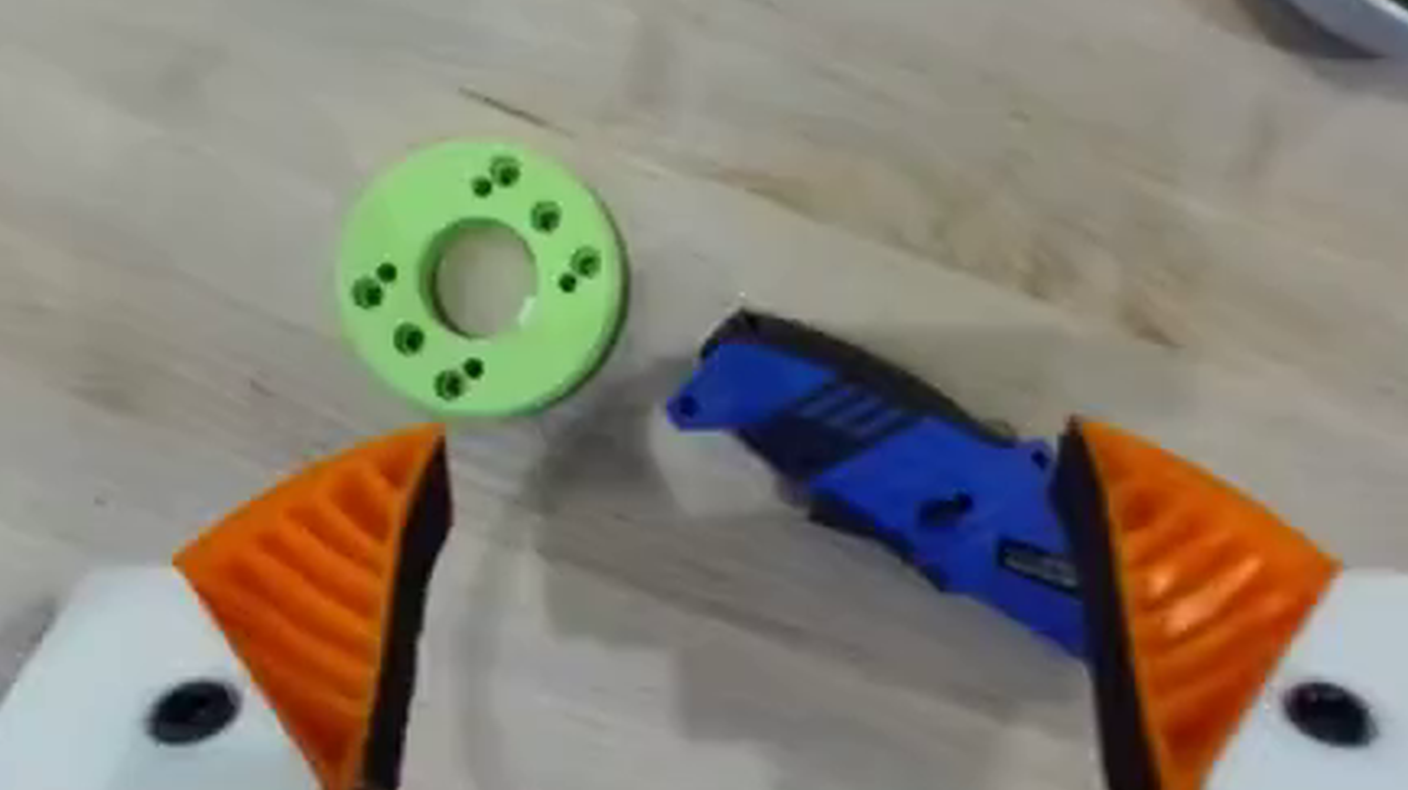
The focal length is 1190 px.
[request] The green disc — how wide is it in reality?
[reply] approximately 8.9 cm
